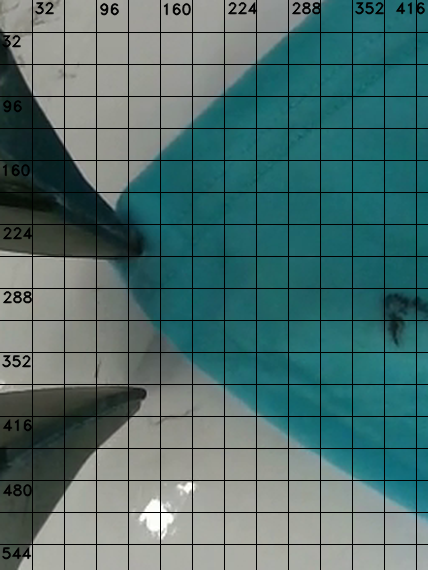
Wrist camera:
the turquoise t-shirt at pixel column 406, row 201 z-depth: 13.1 centimeters
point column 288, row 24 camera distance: 15.3 centimeters
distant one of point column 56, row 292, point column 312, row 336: point column 56, row 292
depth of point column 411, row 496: 12.2 centimeters
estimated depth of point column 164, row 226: 15.0 centimeters
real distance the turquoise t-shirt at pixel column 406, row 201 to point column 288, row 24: 5.3 centimeters
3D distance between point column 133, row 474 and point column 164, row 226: 5.7 centimeters
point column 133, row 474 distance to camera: 15.1 centimeters
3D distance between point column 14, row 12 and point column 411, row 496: 16.2 centimeters
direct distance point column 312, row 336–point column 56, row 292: 6.9 centimeters
